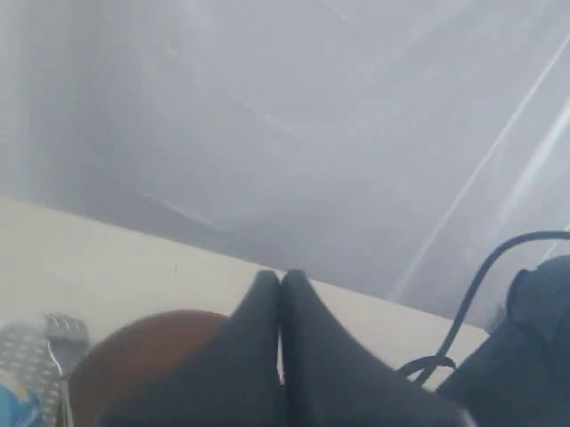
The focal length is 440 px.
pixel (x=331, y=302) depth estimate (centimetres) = 78.3
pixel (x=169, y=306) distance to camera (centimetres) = 55.2
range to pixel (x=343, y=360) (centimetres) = 7.2
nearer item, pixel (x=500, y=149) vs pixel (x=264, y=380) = pixel (x=264, y=380)
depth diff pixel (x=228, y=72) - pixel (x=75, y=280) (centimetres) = 13.6
